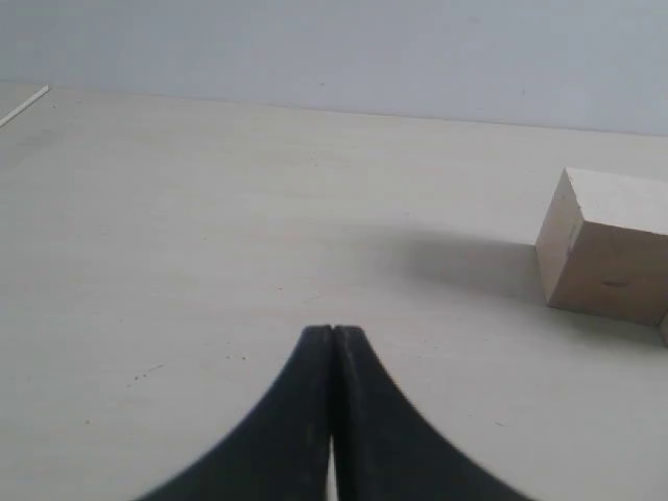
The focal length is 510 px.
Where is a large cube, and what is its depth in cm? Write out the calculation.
Location: (610, 245)
Endpoints: (601, 172), (601, 315)
Apparent size = 315 - 172 = 143 px
Actual size: about 10.8 cm
Depth = focal length * actual size / apparent size = 510 * 10.8 / 143 = 38.5 cm
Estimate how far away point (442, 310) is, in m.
0.38
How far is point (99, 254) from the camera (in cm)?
40.4
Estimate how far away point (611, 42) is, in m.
0.59
